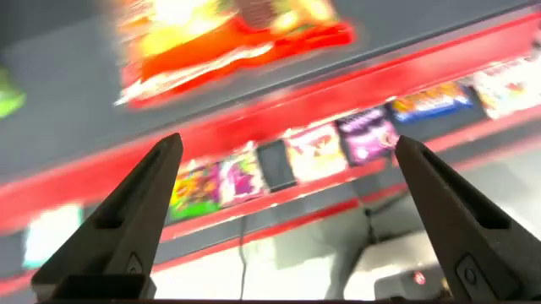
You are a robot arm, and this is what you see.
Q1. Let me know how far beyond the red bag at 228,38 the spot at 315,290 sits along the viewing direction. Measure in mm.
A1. Around 826 mm

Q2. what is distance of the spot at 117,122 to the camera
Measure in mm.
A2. Around 219 mm

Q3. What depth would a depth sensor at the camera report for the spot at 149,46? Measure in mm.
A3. Around 202 mm

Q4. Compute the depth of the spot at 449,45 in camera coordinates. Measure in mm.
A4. Around 211 mm

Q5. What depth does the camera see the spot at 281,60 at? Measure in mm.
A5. Around 216 mm

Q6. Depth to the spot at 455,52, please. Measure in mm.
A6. Around 217 mm

